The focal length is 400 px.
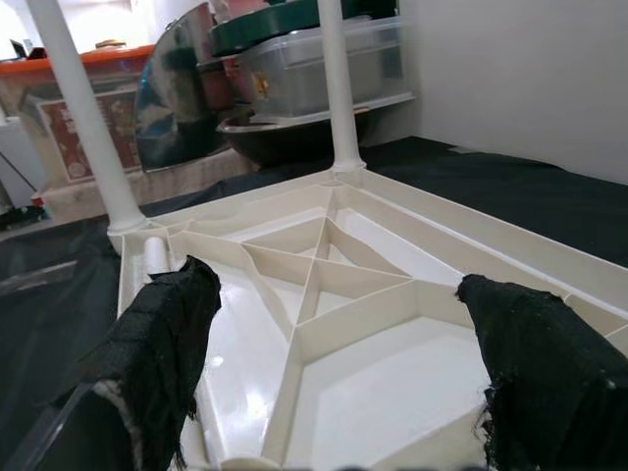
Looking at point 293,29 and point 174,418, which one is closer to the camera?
point 174,418

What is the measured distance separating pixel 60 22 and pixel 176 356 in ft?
1.644

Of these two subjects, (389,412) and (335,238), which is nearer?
(389,412)

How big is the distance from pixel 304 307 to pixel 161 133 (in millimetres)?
838

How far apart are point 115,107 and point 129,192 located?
1.808 ft

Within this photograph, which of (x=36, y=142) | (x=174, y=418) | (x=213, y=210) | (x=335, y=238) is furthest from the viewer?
(x=36, y=142)

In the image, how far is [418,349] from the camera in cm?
28.2

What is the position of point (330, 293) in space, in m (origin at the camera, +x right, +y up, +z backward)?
(0.010, -0.051, -0.351)

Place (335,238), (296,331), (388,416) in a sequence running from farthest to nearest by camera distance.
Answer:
(335,238), (296,331), (388,416)

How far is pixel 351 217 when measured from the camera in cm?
50.1

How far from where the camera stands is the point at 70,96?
0.456 meters

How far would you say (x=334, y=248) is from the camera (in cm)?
42.8

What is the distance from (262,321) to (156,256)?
0.187m

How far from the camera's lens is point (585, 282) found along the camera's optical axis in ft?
0.963

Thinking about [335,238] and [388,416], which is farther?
[335,238]

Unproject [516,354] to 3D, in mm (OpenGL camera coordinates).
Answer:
(39, -24, -80)

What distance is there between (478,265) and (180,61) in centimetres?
93.1

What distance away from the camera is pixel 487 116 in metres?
0.668

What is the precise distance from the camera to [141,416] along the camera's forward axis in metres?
0.066

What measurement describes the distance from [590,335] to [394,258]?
12.71 inches

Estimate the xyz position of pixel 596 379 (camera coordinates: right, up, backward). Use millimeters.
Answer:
(42, -22, -60)

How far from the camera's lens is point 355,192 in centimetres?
53.3

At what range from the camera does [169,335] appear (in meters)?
0.076
